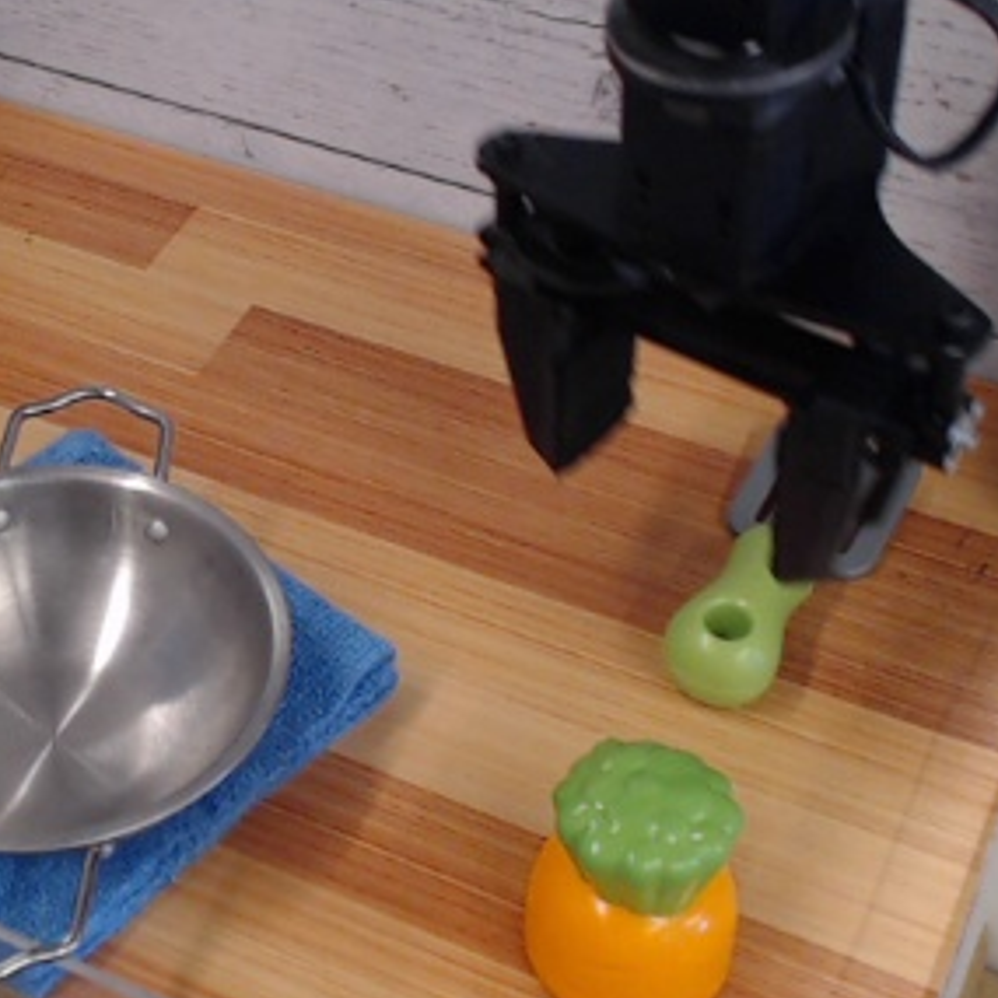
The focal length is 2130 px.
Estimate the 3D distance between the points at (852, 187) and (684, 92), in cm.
5.9
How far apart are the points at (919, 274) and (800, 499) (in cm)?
4.6
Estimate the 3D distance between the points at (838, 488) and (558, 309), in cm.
6.3
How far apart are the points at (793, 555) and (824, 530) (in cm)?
1.3
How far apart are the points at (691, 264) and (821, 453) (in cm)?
4.0
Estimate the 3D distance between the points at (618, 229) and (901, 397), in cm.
5.8
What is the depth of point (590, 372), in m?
0.426
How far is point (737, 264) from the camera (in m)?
0.365
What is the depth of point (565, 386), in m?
0.421
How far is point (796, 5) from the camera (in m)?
0.332
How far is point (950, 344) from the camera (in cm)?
35.1
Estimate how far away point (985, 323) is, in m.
0.354
